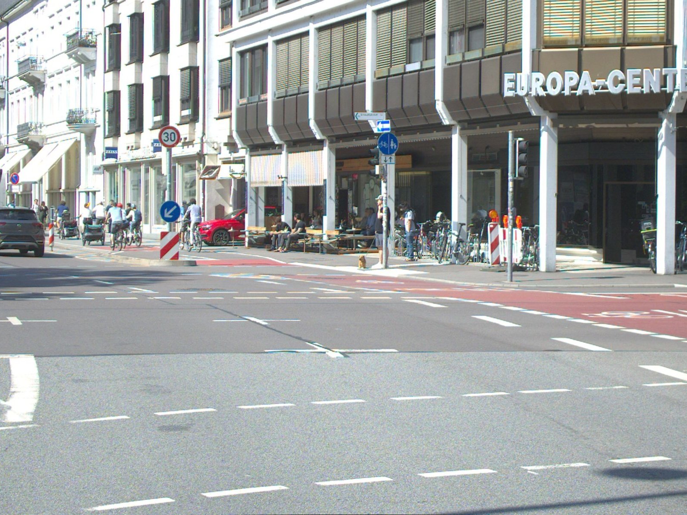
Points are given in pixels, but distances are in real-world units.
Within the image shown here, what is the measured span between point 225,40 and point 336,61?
1276cm

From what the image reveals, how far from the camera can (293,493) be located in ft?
26.8

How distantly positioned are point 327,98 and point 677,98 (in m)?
16.4

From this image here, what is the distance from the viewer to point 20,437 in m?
10.3

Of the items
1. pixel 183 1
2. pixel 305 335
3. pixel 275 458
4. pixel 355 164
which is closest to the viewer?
pixel 275 458

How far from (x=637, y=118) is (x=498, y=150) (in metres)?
9.65

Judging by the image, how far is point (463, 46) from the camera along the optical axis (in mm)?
38998

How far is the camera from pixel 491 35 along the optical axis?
124ft

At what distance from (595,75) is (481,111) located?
498 cm

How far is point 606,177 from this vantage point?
38.1 m

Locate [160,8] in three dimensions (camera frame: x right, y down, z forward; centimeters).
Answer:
(-843, -1137, 6769)

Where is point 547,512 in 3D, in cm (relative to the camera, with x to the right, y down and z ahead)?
(109, 136, 789)

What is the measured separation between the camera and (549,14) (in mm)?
34749

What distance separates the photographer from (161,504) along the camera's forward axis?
795cm

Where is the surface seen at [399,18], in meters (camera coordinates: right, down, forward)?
(1.63, -6.89, 42.68)

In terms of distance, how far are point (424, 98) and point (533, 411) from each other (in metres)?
29.5

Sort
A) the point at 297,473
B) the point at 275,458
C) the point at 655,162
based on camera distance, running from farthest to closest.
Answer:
the point at 655,162 → the point at 275,458 → the point at 297,473

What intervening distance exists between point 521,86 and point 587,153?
15.4ft

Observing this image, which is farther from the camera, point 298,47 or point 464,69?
point 298,47

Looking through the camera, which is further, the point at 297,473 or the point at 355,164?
the point at 355,164

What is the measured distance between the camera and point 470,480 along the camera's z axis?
28.7 ft

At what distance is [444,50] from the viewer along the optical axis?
4006cm

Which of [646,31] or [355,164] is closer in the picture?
[646,31]
